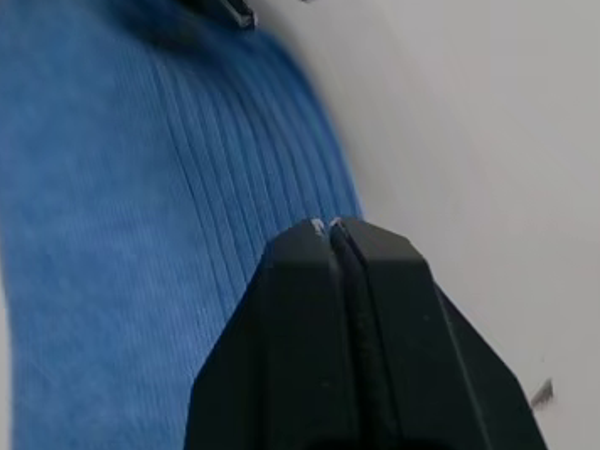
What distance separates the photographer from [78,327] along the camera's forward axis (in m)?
0.13

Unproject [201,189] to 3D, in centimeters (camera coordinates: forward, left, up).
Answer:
(14.6, 2.2, 0.8)

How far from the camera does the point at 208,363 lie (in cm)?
6.9

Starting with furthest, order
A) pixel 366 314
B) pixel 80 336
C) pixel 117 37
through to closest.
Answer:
pixel 117 37, pixel 80 336, pixel 366 314

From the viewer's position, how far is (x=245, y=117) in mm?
156

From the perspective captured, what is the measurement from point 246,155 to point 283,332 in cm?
8.8

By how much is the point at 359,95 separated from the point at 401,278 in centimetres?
10.9

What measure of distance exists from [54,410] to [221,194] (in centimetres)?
5.5

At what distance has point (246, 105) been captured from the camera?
158 millimetres

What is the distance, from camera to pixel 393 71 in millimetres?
182

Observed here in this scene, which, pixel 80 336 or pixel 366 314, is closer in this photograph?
pixel 366 314

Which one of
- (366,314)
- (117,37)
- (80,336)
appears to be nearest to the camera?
(366,314)

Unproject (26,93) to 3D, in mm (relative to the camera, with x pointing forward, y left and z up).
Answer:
(161, 69, 33)

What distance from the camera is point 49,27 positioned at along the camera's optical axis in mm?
169

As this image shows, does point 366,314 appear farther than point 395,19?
No

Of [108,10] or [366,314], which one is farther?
[108,10]

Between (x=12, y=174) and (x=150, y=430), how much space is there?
0.07 meters

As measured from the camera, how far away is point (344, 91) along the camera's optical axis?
176 millimetres

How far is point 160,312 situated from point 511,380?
0.08 meters

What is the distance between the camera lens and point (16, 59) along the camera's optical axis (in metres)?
0.17

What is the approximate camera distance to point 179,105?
153 millimetres

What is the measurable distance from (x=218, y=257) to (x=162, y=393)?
0.03 m

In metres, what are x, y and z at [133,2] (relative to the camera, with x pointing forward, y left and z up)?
(0.175, 0.046, 0.061)
